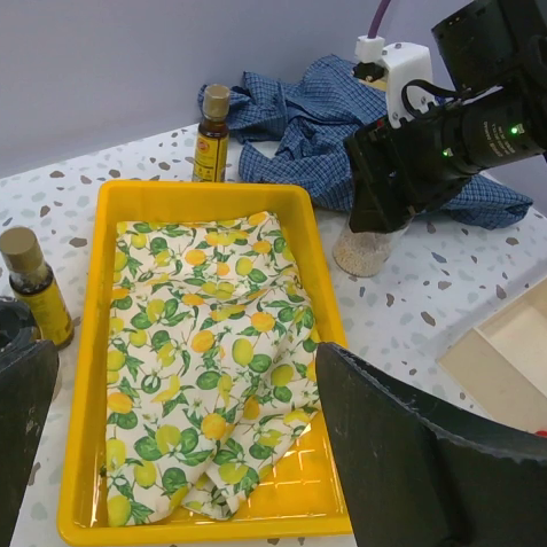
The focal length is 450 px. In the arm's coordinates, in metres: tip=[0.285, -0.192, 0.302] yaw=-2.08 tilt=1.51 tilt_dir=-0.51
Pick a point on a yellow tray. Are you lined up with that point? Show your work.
Yellow tray: pixel (101, 286)
Where the gripper would land, going straight down: (176, 516)
Error right in the picture ≈ -0.083 m
Error up in the picture ≈ 0.195 m
Picture right, in the arm's axes = (cos(yaw), sin(yaw)) = (cos(-2.08), sin(-2.08)) = (-0.487, -0.873)
Picture up, in the arm's axes = (-sin(yaw), cos(yaw)) = (0.873, -0.487)
Move = error right · picture right + error up · picture up = -0.083 · (-0.487, -0.873) + 0.195 · (0.873, -0.487) = (0.211, -0.023) m
Goal = tip + move = (0.285, -0.192) + (0.211, -0.023) = (0.496, -0.215) m
Length of the move = √(0.211² + (-0.023)²) = 0.212 m
Lined up (within 0.02 m)? 0.212 ≥ 0.02, so no
